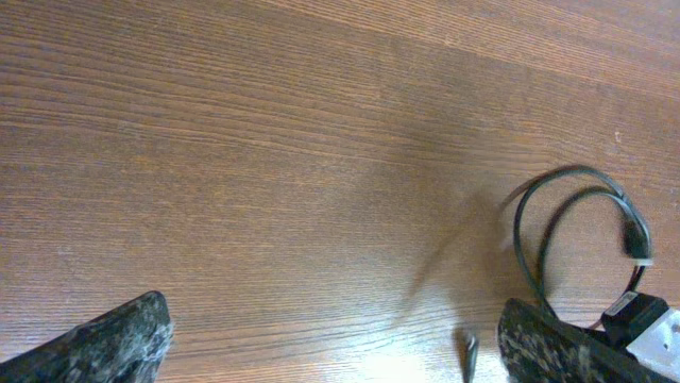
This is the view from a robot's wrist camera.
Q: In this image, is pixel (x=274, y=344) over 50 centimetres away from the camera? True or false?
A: False
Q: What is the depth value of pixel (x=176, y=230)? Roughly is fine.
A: ~25 centimetres
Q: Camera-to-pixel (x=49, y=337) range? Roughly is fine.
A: ~23 centimetres
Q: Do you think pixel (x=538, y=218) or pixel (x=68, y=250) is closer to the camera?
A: Pixel (x=68, y=250)
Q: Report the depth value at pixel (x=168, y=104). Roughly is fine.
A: ~24 centimetres
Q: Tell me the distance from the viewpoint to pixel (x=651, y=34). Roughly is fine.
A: ~37 centimetres
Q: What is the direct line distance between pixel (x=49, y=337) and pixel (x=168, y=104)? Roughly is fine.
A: ~18 centimetres
